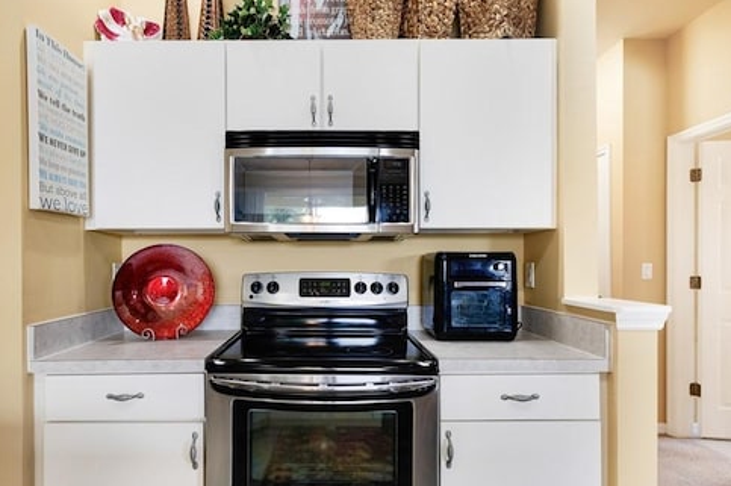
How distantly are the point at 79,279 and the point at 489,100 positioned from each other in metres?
1.74

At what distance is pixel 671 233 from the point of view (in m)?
3.61

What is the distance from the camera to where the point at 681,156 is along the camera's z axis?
363 centimetres

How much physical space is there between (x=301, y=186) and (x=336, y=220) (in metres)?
0.19

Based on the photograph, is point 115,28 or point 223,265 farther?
point 223,265

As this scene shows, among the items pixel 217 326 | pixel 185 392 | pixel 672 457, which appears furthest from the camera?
pixel 672 457

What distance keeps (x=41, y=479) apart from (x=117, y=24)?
5.54ft

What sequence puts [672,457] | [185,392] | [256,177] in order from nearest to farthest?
[185,392]
[256,177]
[672,457]

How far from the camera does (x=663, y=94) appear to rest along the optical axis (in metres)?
3.78

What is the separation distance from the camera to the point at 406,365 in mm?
1498

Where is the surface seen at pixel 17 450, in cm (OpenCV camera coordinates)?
(-109, 65, 138)

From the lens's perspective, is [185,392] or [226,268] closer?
[185,392]

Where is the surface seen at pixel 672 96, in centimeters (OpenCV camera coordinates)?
(220, -105, 371)

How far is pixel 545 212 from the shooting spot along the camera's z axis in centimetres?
195

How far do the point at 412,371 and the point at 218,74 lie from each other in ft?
4.34

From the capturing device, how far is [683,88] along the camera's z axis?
142 inches

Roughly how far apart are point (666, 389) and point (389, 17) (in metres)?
3.29

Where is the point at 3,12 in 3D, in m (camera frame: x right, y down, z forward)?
(-1.12, -0.71, 1.43)

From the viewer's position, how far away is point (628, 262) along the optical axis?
12.1 feet

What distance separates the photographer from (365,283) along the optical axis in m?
1.99

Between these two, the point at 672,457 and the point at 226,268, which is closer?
the point at 226,268

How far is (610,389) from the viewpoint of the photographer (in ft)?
5.24

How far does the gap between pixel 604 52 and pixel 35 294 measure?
13.6 ft
